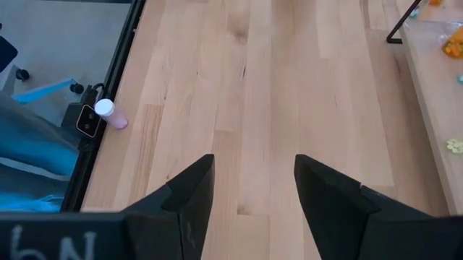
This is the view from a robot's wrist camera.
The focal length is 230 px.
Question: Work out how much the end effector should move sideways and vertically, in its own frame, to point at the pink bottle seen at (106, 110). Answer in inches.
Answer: Shift 7.5 inches to the left and 1.7 inches down.

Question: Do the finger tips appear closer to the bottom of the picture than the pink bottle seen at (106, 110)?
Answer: Yes.

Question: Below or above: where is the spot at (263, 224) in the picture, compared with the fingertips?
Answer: The spot at (263, 224) appears below the fingertips in the picture.

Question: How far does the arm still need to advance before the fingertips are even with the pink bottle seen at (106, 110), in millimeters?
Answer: 233 millimeters from the fingertips.

